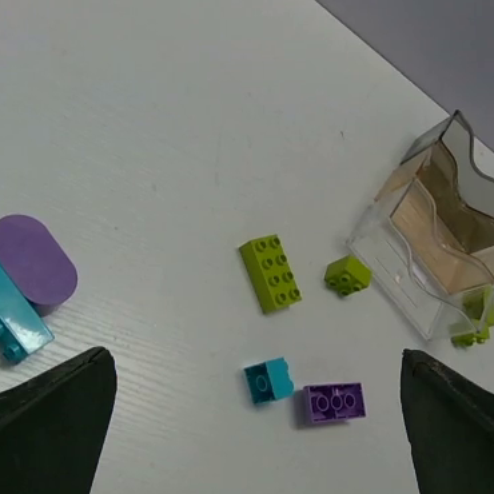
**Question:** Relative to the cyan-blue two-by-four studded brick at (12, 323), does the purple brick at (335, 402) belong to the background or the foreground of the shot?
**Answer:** the background

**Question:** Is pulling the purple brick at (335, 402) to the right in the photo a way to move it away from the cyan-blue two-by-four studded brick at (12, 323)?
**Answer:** yes

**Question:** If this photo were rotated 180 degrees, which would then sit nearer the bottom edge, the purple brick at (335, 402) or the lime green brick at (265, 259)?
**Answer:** the lime green brick

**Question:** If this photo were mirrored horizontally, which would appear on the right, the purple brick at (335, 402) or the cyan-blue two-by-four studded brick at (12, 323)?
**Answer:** the cyan-blue two-by-four studded brick

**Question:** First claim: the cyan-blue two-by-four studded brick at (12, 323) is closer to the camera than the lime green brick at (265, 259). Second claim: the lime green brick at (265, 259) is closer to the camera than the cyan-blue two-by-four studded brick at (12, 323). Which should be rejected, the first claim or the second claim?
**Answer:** the second claim

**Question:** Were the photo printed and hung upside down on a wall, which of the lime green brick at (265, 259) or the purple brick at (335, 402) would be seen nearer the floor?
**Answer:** the lime green brick

